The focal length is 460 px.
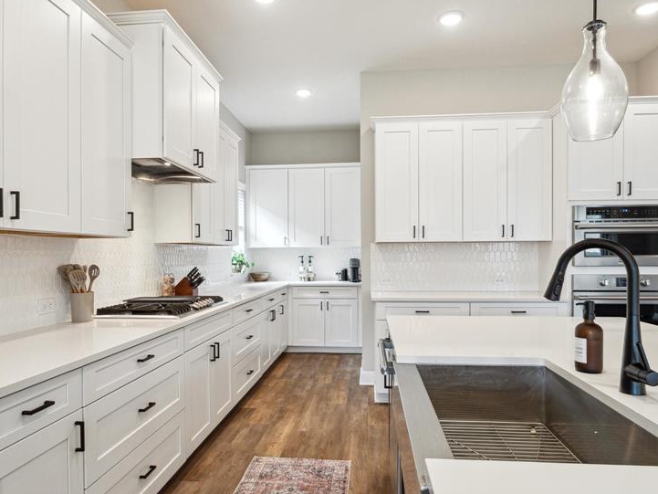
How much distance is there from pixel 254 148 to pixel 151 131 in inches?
155

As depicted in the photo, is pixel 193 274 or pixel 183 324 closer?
pixel 183 324

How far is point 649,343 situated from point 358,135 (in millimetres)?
5002

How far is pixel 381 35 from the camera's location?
3.57 metres

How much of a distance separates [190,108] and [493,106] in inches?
109

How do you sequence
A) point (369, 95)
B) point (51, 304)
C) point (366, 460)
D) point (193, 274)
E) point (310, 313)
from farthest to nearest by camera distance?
point (310, 313) > point (369, 95) > point (193, 274) > point (366, 460) > point (51, 304)

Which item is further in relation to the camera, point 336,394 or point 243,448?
point 336,394

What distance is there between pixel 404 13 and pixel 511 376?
2.70 metres

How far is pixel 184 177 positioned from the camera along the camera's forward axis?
326 cm

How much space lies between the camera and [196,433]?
8.97ft

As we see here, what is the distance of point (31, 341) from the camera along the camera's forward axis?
6.21ft

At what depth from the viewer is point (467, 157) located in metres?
3.99

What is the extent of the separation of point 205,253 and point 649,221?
3.93 meters

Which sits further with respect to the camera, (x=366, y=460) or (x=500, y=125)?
(x=500, y=125)

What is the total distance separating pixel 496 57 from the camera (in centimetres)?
405

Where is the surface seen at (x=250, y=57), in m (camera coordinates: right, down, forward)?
(-0.68, -1.65, 3.94)

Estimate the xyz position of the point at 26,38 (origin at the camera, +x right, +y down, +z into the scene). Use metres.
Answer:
(-1.19, -0.82, 1.75)

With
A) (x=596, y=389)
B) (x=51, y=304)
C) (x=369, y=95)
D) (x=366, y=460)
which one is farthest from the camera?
(x=369, y=95)

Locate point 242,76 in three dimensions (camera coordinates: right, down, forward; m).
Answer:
(-0.84, -1.64, 4.36)

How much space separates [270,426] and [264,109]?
361 centimetres

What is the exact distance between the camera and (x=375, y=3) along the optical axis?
3.10m

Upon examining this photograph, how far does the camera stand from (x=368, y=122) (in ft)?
14.1

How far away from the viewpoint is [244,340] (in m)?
3.75
